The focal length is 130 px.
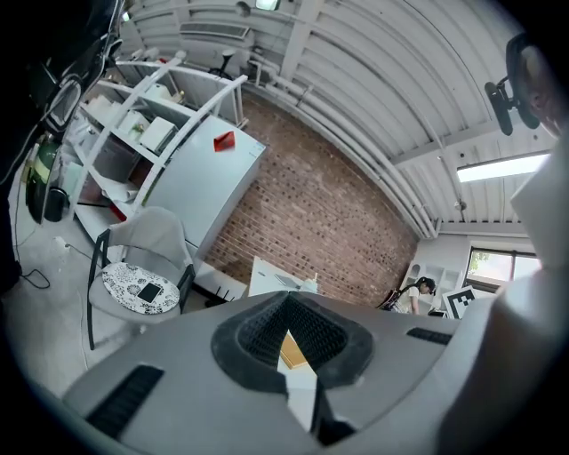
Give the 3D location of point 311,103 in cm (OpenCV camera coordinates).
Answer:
(32.2, -156.4, 134.3)

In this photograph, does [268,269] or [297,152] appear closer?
[268,269]

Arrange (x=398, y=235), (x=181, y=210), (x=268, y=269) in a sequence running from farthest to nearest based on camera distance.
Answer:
(x=398, y=235) > (x=268, y=269) > (x=181, y=210)

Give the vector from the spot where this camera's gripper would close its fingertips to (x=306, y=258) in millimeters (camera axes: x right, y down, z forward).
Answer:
(247, 352, 1568)

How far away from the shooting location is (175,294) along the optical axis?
0.58 metres

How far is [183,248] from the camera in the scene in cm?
72.2

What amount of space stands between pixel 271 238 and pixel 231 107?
4.922 ft

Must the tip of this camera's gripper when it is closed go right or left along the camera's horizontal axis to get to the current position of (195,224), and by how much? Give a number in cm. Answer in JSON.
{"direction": "left", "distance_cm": 61.7}

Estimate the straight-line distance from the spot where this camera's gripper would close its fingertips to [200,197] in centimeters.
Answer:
94.0

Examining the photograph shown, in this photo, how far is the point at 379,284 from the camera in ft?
6.74

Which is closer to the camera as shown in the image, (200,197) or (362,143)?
(200,197)

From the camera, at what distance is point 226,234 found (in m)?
1.43

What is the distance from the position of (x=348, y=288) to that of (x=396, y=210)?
67.94 inches

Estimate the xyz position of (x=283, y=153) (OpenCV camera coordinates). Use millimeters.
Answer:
(-39, -925, 1576)

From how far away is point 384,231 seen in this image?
2031mm

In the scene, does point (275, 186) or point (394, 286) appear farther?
point (394, 286)

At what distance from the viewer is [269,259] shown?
1.57 meters

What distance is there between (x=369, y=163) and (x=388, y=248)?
1.52 m

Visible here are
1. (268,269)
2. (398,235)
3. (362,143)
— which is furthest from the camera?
(398,235)

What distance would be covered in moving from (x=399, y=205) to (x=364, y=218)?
91.5 cm

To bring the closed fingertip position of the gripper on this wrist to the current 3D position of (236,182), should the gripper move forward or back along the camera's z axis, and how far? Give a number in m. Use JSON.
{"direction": "forward", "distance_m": 0.755}

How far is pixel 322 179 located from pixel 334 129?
0.68 metres

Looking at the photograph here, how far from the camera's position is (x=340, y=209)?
1.78 meters

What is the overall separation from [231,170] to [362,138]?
1567 mm

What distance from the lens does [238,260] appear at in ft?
4.84

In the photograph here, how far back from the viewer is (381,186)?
6.229 ft

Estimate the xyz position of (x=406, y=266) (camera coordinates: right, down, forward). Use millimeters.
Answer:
(2629, 870, 2299)
